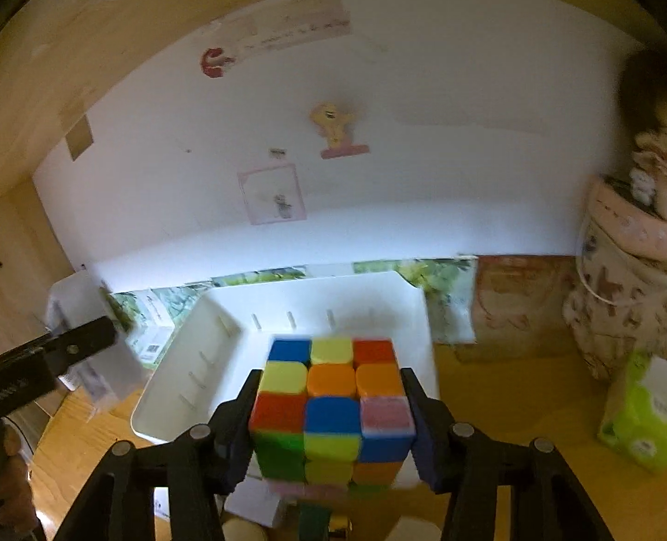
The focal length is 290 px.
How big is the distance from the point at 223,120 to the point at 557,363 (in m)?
0.50

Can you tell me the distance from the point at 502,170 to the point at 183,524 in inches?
13.81

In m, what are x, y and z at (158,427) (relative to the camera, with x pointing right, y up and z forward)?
(-0.202, -0.174, 0.246)

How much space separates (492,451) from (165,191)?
420 millimetres

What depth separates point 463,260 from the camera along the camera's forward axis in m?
0.32

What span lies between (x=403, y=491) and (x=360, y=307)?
0.776ft

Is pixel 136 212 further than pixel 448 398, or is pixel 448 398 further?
pixel 136 212

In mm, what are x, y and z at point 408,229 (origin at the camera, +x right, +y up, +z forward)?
(86, 48, 319)

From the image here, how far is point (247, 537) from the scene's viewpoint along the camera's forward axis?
0.544ft

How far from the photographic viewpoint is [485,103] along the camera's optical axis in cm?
22.3

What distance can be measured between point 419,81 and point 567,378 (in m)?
0.38

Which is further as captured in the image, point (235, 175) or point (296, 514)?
point (235, 175)

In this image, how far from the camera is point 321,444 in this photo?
3.01 inches

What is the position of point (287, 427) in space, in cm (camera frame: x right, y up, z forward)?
(-1.4, -4.7, 7.7)

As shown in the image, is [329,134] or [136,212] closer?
[329,134]

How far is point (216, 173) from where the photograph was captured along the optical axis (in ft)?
1.02

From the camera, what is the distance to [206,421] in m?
0.30

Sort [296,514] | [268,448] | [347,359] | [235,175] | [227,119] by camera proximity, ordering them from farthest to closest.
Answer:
[235,175] → [227,119] → [296,514] → [347,359] → [268,448]

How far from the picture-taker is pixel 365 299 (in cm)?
37.0

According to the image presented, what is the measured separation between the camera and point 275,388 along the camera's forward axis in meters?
0.09

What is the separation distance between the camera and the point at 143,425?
22.8 centimetres

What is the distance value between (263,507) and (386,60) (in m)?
0.44

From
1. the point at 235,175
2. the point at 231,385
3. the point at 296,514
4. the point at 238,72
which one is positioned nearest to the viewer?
the point at 296,514
